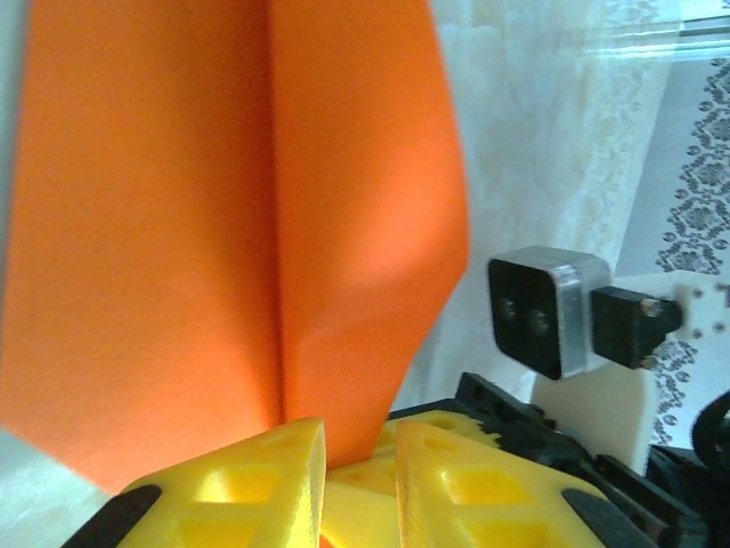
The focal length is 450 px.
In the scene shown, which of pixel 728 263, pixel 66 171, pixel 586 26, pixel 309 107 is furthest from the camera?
pixel 728 263

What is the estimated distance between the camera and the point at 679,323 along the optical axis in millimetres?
140

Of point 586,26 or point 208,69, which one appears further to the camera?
point 586,26

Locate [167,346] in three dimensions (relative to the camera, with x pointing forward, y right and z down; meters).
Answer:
(0.101, -0.043, 0.015)

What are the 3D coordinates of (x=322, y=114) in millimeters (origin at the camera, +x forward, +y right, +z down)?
(99, -8, -36)

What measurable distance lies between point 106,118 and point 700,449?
23.1 centimetres

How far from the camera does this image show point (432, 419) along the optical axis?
165mm

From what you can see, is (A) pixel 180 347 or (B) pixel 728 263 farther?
(B) pixel 728 263

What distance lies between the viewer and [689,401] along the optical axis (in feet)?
1.86

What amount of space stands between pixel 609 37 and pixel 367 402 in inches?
12.98

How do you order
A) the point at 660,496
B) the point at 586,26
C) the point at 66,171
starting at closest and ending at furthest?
the point at 66,171, the point at 660,496, the point at 586,26

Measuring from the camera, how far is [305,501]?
67mm

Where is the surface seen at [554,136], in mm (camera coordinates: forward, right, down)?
(274, 121, -87)

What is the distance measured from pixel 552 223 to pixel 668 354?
0.41 metres

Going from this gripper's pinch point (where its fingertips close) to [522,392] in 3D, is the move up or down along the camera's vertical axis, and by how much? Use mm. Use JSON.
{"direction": "down", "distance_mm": 54}

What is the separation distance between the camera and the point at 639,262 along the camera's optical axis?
61.5cm

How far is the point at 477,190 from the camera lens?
20.7 centimetres

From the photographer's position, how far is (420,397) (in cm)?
20.8

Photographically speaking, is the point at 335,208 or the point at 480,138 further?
the point at 480,138

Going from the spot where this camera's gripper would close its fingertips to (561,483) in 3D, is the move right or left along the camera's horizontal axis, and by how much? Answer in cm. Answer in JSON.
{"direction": "right", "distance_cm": 2.9}

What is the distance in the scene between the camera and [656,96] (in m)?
0.53

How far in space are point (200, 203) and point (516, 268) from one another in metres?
0.11

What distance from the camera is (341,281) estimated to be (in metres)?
0.11

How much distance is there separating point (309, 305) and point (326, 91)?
0.05 m

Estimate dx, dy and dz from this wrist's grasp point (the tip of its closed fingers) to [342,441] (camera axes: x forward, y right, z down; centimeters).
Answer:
(4.4, -0.5, 1.6)

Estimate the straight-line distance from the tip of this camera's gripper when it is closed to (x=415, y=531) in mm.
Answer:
26

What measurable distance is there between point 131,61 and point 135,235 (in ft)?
0.11
